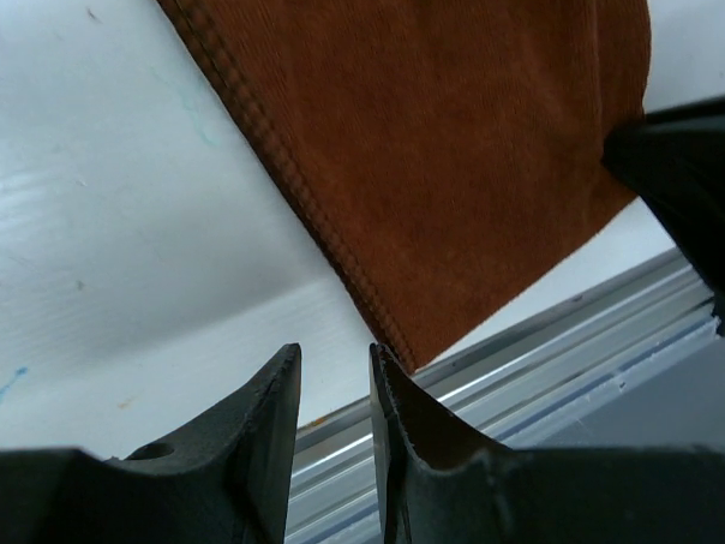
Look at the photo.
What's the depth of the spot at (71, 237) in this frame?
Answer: It's 5 inches away.
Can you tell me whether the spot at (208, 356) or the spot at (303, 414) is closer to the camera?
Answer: Closer: the spot at (208, 356)
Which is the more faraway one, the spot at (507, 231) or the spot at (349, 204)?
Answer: The spot at (507, 231) is further.
